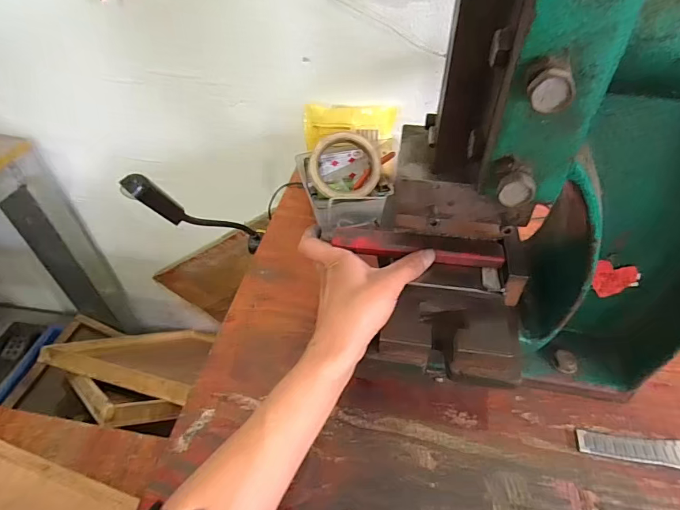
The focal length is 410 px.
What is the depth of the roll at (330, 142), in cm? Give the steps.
Endpoints: (307, 166), (382, 166)
Physical span ≈ 10.7 cm
Span in the image = 382 - 307 = 75 px
Depth = focal length * physical span / span in the image = 410 * 10.7 / 75 = 58.5 cm
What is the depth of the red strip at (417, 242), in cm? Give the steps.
Endpoints: (332, 236), (505, 257)
Physical span ≈ 15.6 cm
Span in the image = sqrt((505 - 332)^2 + (257 - 236)^2) = 174 px
Depth = focal length * physical span / span in the image = 410 * 15.6 / 174 = 36.8 cm
